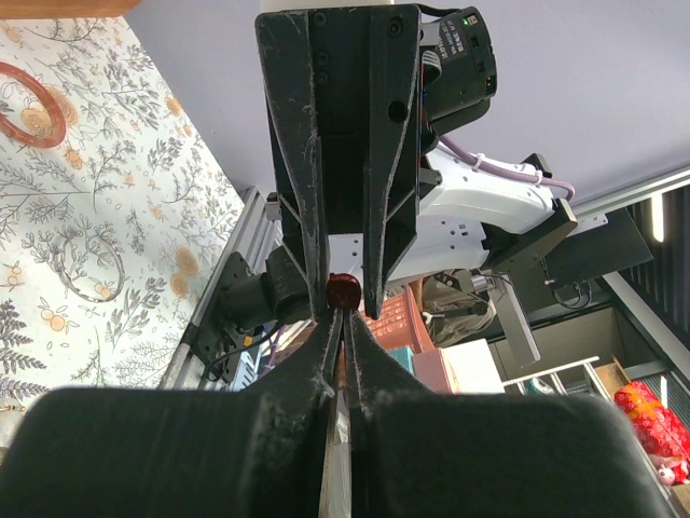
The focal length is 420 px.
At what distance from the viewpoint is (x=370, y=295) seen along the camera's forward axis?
0.14 meters

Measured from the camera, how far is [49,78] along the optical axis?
0.40 meters

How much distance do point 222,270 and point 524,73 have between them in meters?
0.56

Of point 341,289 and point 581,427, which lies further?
point 341,289

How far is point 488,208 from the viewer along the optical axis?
40.3cm

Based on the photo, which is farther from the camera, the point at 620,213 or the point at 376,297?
the point at 620,213

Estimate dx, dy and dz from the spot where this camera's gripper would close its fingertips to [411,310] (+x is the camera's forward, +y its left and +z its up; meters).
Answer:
(0.743, -0.138, -0.078)

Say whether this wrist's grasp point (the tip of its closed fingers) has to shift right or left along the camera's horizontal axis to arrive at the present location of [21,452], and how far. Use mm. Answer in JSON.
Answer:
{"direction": "left", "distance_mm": 21}

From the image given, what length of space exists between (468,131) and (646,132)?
323 millimetres

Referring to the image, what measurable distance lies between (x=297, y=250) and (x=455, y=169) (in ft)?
0.73

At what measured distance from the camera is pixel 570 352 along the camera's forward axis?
13.563ft

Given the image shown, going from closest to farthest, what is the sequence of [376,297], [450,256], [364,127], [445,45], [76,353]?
1. [376,297]
2. [364,127]
3. [445,45]
4. [76,353]
5. [450,256]

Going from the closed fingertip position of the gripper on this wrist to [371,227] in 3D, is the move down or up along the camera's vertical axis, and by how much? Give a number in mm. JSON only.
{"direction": "up", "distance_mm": 32}

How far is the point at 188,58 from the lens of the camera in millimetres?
650

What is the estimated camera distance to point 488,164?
0.39m

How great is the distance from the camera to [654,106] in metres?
0.71

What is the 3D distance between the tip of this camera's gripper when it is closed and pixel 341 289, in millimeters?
11

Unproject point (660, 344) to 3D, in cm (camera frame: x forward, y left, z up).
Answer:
(366.3, -276.3, -70.8)

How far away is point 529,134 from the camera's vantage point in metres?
0.73

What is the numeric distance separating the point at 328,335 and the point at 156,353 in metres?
0.35

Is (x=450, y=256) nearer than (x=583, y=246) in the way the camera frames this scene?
Yes

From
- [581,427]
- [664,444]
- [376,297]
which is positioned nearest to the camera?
[581,427]

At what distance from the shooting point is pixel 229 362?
498mm

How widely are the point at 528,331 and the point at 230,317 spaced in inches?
31.46

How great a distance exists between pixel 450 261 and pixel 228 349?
28.4 cm

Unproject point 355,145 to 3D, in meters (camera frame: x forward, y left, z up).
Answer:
(0.190, -0.003, 0.054)

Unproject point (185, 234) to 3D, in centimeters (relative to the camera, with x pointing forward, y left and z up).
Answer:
(52.6, 20.3, 3.8)
